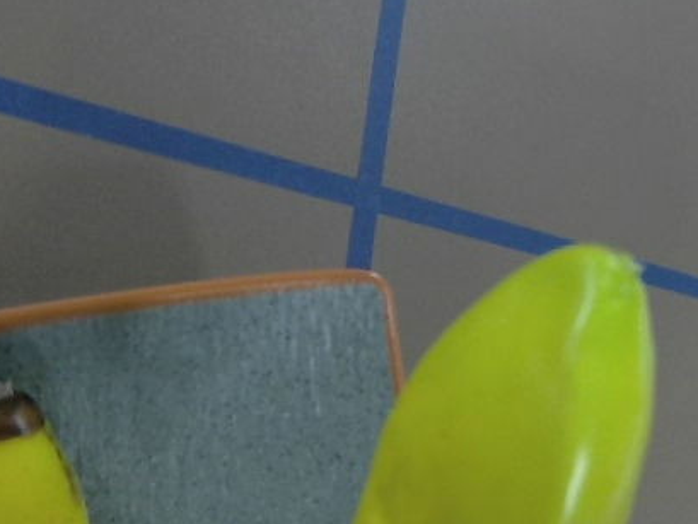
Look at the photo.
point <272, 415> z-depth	20.2 centimetres.
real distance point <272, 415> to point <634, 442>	9.0 centimetres.
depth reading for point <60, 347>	17.1 centimetres.
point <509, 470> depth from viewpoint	13.9 centimetres.
